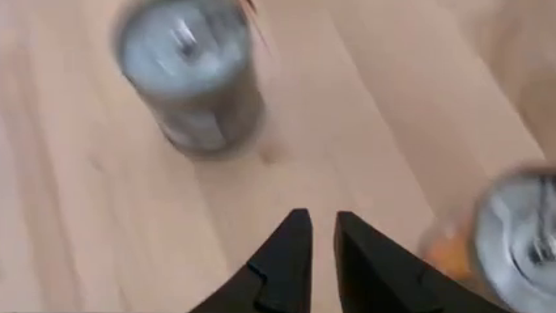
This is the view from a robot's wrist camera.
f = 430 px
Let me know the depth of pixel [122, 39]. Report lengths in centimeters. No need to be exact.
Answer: It's about 24 cm away.
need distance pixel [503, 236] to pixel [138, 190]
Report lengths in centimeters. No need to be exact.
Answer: Best guess: 23 cm.
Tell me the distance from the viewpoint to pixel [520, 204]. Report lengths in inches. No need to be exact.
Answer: It's about 8 in away.
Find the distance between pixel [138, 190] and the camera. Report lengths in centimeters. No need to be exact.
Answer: The camera is 30 cm from pixel [138, 190].
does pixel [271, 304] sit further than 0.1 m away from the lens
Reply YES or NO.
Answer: NO
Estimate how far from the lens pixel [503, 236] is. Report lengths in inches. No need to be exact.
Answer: Around 8 in.
